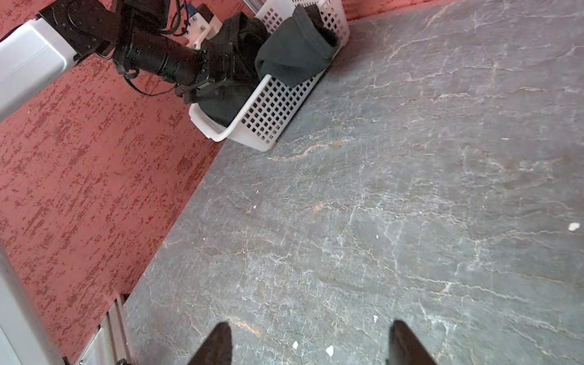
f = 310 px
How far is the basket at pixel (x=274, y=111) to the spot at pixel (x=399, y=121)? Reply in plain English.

The actual distance between the basket at pixel (x=274, y=111) and the spot at pixel (x=399, y=121) is close to 0.229 m.

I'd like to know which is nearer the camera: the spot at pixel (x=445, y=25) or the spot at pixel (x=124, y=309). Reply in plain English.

The nearer to the camera, of the spot at pixel (x=445, y=25) and the spot at pixel (x=124, y=309), is the spot at pixel (x=445, y=25).

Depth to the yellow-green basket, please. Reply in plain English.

This photo doesn't show any yellow-green basket.

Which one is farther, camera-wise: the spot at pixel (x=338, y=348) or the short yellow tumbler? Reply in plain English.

I can't see the short yellow tumbler here.

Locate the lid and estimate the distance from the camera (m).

I'd need a view that shows the lid, and this one doesn't.

